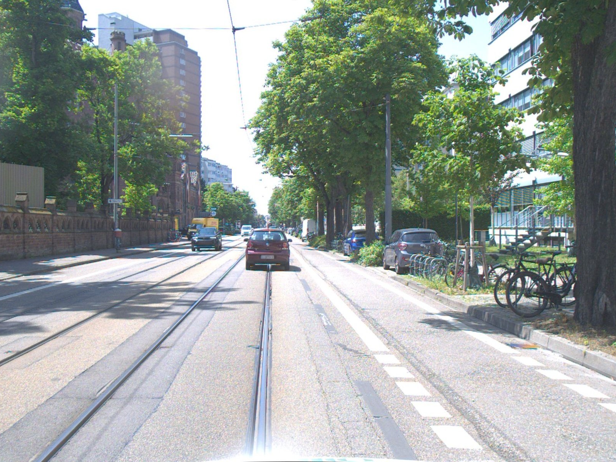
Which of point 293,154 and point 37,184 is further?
point 293,154

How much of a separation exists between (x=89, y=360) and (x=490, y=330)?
19.9 feet

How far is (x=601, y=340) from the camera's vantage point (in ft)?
26.9

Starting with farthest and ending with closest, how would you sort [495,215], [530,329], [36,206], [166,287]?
1. [495,215]
2. [36,206]
3. [166,287]
4. [530,329]

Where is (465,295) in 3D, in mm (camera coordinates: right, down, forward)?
(3421, 1347, 13638)

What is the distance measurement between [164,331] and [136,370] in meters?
2.68

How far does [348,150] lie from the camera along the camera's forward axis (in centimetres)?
2837

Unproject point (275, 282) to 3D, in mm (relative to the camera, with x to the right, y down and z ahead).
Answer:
(-939, 1375, 17617)

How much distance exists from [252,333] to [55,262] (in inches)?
821

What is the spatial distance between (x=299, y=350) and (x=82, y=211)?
31.7m

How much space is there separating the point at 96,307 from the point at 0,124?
27.3m

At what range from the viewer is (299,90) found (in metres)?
29.7

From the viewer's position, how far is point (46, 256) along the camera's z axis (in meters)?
30.1

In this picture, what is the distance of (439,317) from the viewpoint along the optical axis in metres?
11.1

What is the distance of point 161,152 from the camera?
49.2m

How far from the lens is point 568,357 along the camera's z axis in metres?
8.05

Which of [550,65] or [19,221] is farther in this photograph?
[19,221]

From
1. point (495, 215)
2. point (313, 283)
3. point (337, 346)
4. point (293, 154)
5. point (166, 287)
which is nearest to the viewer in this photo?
point (337, 346)

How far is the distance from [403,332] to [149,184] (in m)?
45.4

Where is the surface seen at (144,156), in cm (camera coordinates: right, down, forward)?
(-1274, -557, 4827)

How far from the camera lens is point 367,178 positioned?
98.9 ft

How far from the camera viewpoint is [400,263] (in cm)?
2125

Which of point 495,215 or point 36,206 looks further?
point 495,215
